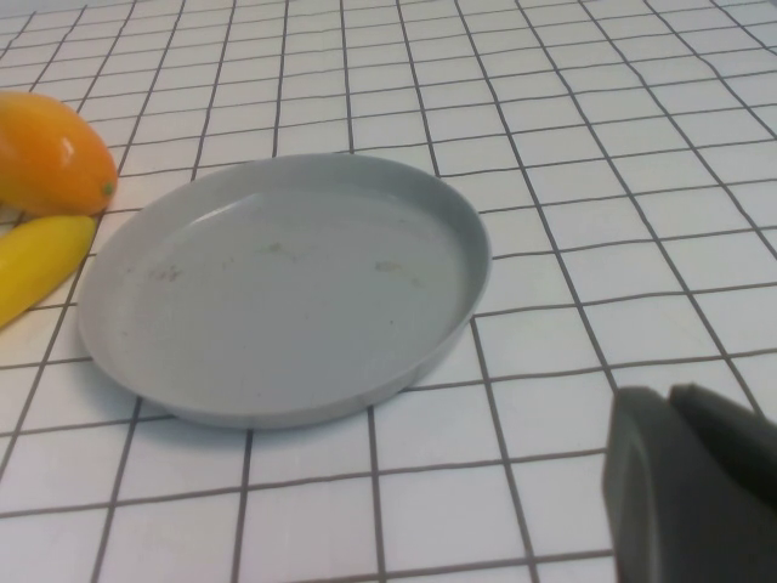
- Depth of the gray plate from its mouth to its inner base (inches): 0.6
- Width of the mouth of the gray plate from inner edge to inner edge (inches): 7.2
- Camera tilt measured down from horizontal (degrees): 41
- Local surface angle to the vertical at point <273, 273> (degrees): 90
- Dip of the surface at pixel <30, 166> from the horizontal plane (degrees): 60
